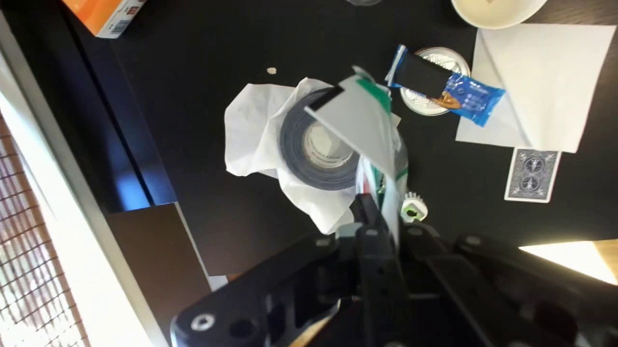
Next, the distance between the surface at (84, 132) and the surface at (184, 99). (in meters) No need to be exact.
About 0.62 m
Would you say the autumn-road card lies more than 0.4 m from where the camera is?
Autumn-road card not found
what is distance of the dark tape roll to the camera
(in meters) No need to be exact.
About 0.55 m
